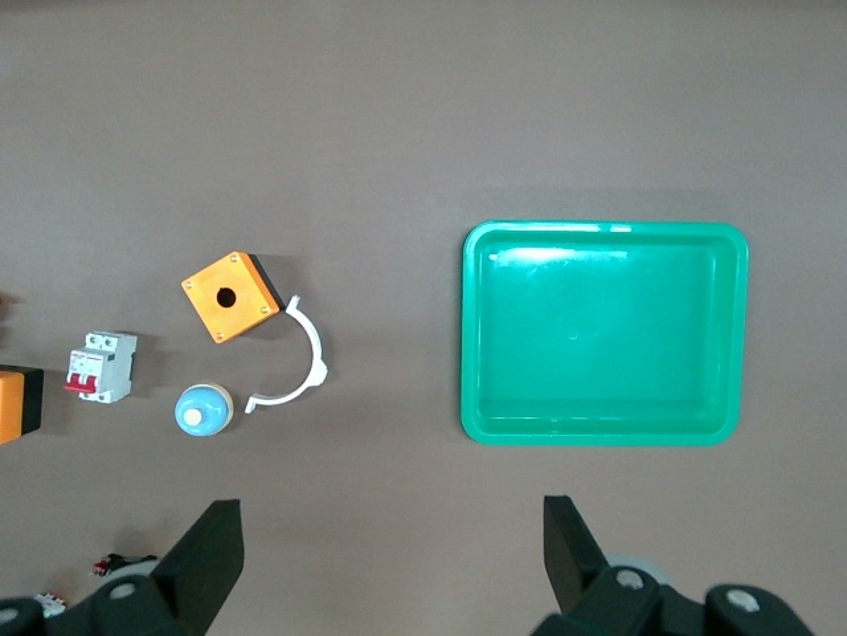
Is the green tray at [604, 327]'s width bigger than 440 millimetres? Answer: no
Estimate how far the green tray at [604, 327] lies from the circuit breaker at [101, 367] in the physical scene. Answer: 578 millimetres
